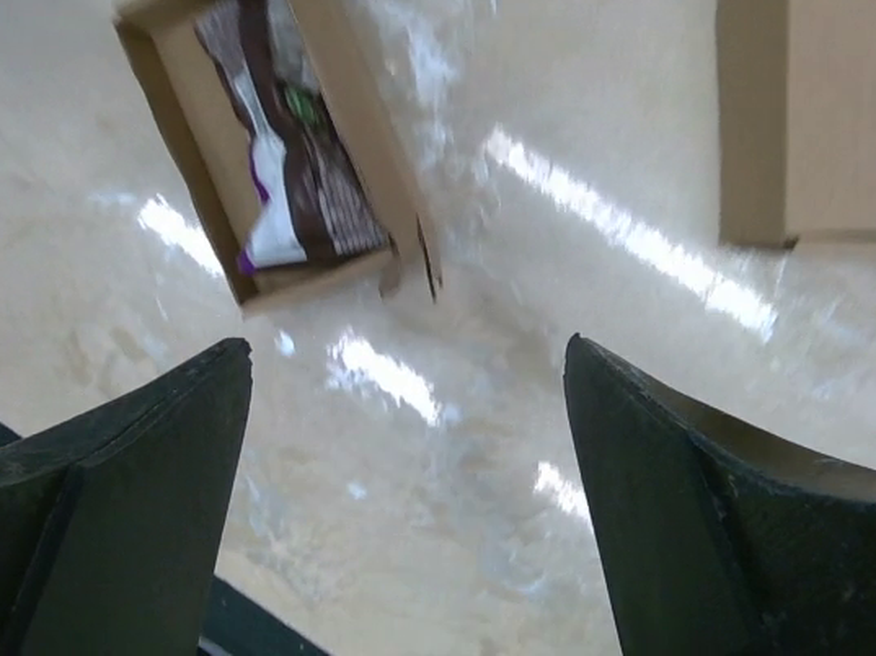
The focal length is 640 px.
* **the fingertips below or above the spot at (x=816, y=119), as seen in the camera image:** Below.
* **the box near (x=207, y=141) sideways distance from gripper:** 8.6 centimetres to the left.
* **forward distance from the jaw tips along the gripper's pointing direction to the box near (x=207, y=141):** 13.7 centimetres.
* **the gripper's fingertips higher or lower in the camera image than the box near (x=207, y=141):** Lower.
